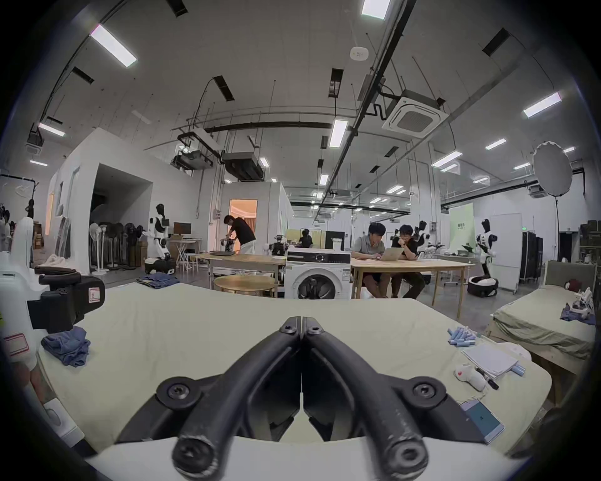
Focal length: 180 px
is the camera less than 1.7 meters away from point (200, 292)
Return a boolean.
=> true
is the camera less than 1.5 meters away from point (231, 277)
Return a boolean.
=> false
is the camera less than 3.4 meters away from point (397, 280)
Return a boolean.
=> true
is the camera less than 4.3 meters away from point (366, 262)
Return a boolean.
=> true
